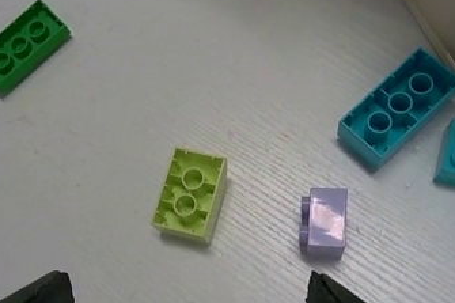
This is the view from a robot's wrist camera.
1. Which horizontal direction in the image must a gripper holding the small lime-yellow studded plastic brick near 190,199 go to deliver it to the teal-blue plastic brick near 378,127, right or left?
right
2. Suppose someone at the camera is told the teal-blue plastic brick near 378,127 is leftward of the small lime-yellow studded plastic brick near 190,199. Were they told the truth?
no
